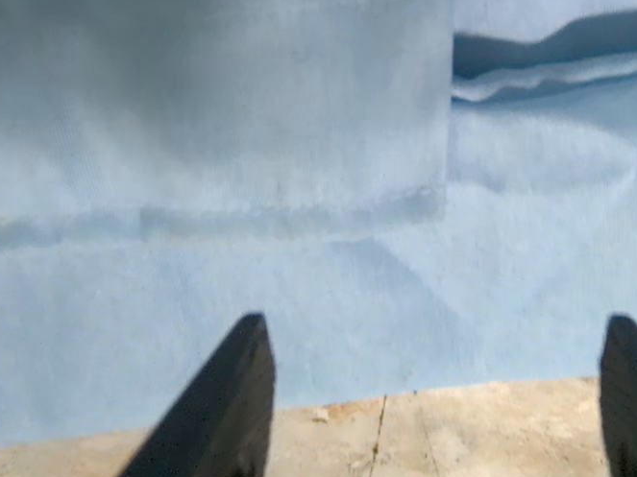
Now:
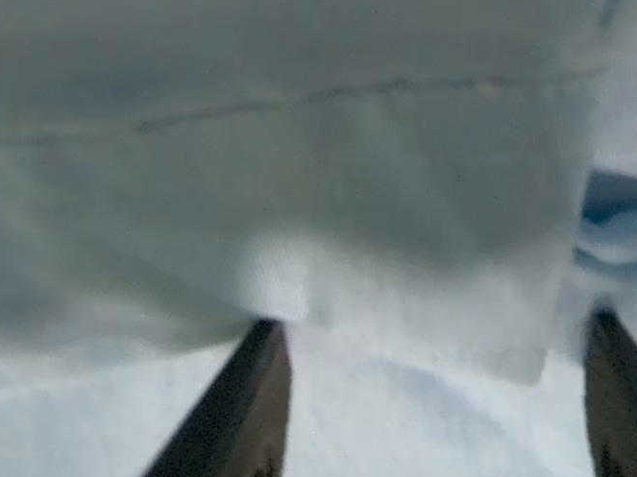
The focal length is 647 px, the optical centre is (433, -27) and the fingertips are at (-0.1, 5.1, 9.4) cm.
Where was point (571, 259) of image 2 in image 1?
[450, 101]
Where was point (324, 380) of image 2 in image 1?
[283, 245]
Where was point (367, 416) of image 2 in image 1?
[316, 272]
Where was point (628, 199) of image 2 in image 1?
[484, 62]
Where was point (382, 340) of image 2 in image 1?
[325, 197]
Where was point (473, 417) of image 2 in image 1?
[395, 266]
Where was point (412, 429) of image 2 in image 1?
[351, 278]
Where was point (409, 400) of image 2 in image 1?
[347, 253]
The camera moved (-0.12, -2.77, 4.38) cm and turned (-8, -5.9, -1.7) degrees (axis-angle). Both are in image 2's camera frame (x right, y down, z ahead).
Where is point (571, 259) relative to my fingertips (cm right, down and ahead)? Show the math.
Same point in image 1: (450, 101)
Lens distortion: small
With the camera's turn undone = (450, 101) rotated by (8, 5.9, 1.7) degrees = (514, 11)
Shift in y = 11 - 259 = -248 px
Pixels from centre = 11 - (-27) = 38 px
Depth = (focal length * move down - pixels from centre * move ahead) / shift = (647 * (-2.77) - 38 * 4.38) / (-248) = (-1792.19 - 166.44) / (-248) = -1958.63 / (-248) = 7.9 cm
Right of the camera ≈ 1.7 cm
Down from the camera ≈ 3.3 cm
Offset = (right, down, depth) - fingertips = (1.7, 3.3, 7.9) - (-0.1, 5.1, 9.4) = (1.8, -1.8, -1.5) cm
Between the fingers? no
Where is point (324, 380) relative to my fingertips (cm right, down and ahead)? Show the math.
Same point in image 1: (283, 245)
Lens distortion: small
With the camera's turn undone = (283, 245) rotated by (8, 5.9, 1.7) degrees = (351, 137)
Shift in y = 137 - 380 = -243 px
Pixels from centre = 137 - (-27) = 164 px
Depth = (focal length * move down - pixels from centre * move ahead) / shift = (647 * (-2.77) - 164 * 4.38) / (-243) = (-1792.19 - 718.32) / (-243) = -2510.51 / (-243) = 10.3 cm
Right of the camera ≈ -1.7 cm
Down from the camera ≈ 6.1 cm
Offset = (right, down, depth) - fingertips = (-1.7, 6.1, 10.3) - (-0.1, 5.1, 9.4) = (-1.6, 1.0, 0.9) cm
Between the fingers? maybe
